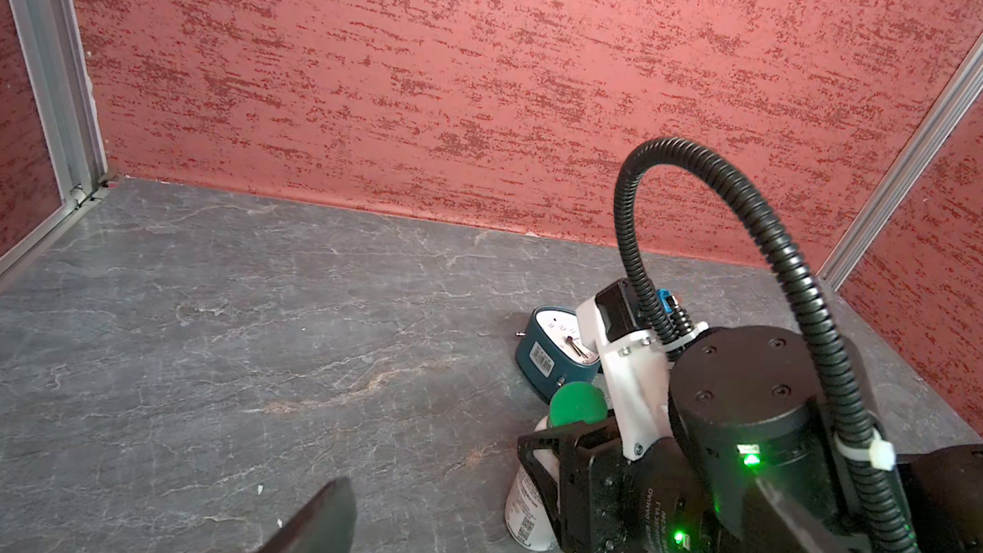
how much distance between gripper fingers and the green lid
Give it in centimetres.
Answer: approximately 23.3 centimeters
